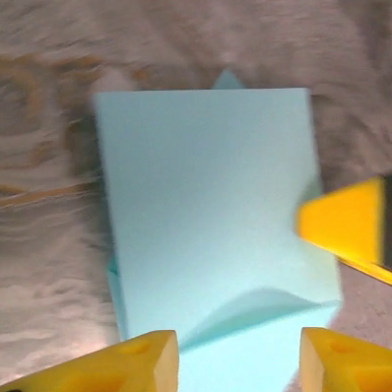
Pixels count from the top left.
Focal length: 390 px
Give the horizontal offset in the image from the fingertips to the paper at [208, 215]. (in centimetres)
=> Left: 1.1 cm.
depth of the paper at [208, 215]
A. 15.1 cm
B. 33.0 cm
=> A. 15.1 cm
